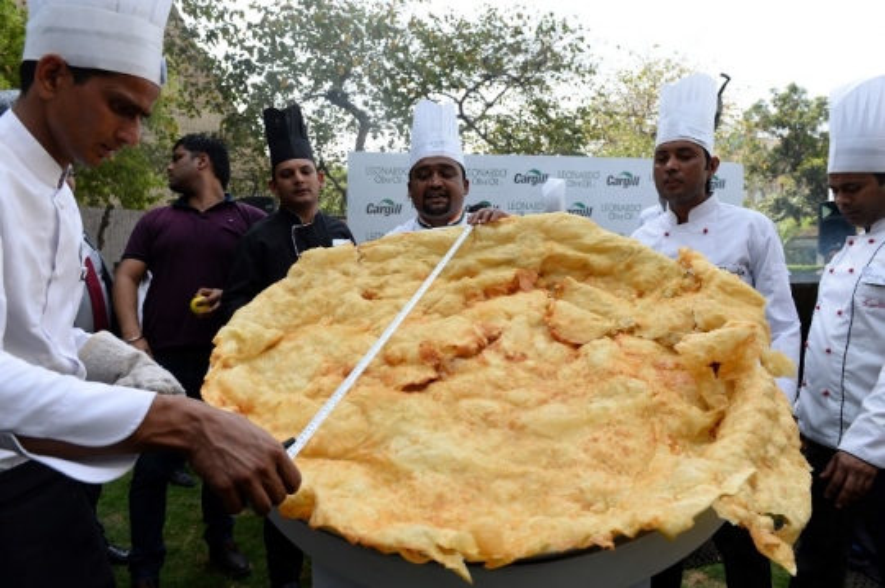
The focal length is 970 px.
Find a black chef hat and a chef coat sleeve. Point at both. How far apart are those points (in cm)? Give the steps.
Black chef hat: pixel (285, 135), depth: about 333.1 cm
Chef coat sleeve: pixel (777, 297), depth: about 279.0 cm
Difference across the image: about 159.7 cm
Depth difference = 333.1 - 279.0 = 54.1 cm
Straight-line distance = sqrt(difference across the image^2 + depth difference^2) = sqrt(159.7^2 + 54.1^2) = 168.6 cm
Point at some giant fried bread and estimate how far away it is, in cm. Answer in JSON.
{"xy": [523, 395], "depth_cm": 189.3}
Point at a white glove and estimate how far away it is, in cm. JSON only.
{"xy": [125, 366], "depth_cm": 199.2}
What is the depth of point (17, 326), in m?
1.783
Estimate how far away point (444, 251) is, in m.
2.260
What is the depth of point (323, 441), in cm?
181.1
